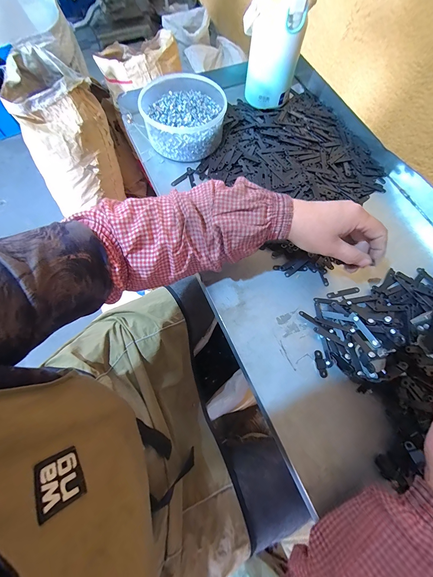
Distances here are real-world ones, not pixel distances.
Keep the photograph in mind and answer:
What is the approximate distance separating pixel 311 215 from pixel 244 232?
0.264 ft

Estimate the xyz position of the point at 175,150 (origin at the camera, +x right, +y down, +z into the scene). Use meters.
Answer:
(-0.073, -0.246, 0.451)

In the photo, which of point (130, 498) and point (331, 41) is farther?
point (331, 41)

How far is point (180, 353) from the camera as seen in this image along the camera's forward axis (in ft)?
1.72

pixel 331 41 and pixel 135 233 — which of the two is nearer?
pixel 135 233

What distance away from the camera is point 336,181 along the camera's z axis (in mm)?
441

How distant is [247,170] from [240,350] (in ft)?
1.03

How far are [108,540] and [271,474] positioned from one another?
13.88 inches

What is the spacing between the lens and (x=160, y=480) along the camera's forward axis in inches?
14.83

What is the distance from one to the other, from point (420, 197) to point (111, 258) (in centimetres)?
51.1

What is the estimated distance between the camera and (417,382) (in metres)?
0.32

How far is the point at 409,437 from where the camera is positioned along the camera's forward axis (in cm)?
29.8

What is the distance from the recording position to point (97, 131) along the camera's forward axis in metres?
1.01

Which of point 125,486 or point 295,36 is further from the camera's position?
point 295,36

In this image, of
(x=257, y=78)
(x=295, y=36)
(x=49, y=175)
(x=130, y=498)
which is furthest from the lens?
(x=49, y=175)

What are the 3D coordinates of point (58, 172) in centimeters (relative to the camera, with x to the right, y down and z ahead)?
(-65.9, -48.5, 105.3)

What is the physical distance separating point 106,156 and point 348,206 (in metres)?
1.14

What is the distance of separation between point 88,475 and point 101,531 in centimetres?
4.1

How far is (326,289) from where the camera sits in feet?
1.25

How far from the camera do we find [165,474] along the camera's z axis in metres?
0.39

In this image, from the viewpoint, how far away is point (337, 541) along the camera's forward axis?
0.776 ft

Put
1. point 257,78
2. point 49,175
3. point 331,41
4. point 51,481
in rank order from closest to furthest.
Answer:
point 51,481
point 257,78
point 49,175
point 331,41

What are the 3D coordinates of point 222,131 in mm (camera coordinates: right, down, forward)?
(11, -306, 494)
